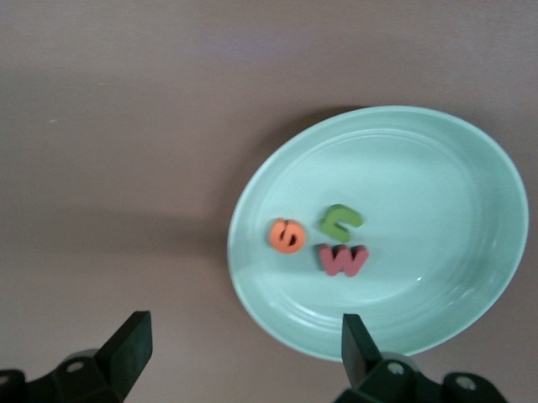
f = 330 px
move to the green plate located at column 420, row 185 in tool frame (cm)	right by 11, up by 6, forward by 7
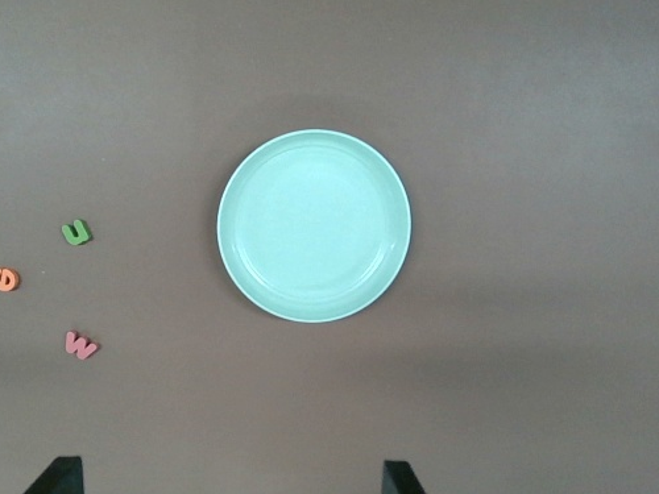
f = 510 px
move to the pale green plate located at column 313, row 227 in tool frame (cm)	right by 6, up by 8, forward by 39
